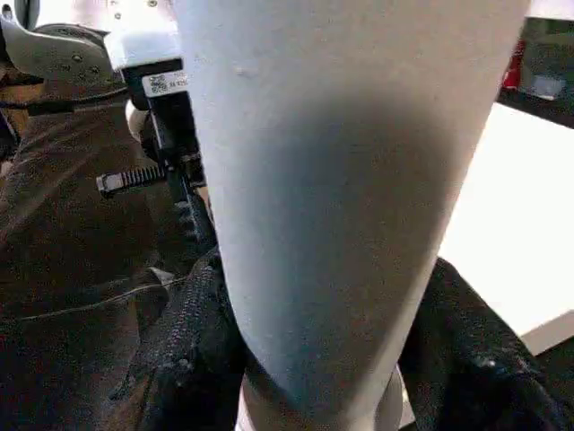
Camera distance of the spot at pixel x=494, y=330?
0.067 m.

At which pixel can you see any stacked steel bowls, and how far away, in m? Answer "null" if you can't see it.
null

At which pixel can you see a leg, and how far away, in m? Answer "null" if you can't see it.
x=341, y=180, 0.048 m

